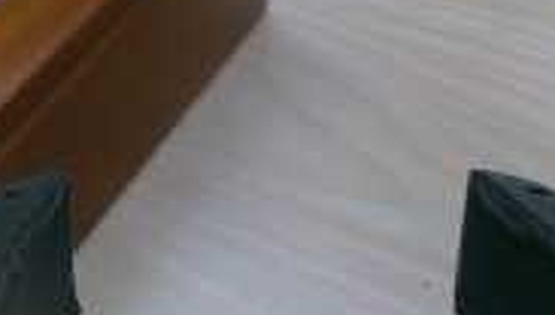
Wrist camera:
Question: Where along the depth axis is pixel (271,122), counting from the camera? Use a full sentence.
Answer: Judging by eye, pixel (271,122) is 20.0 centimetres from the camera.

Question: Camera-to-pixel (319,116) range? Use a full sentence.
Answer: Measured from the camera, pixel (319,116) is 20.1 centimetres away.

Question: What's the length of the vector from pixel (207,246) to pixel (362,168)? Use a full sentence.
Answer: The real-world distance between pixel (207,246) and pixel (362,168) is approximately 4.9 centimetres.

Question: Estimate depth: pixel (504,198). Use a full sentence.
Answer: The distance between the lens and pixel (504,198) is 9.2 centimetres.

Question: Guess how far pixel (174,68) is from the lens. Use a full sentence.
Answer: Along the camera's viewing axis, pixel (174,68) is 19.1 centimetres out.

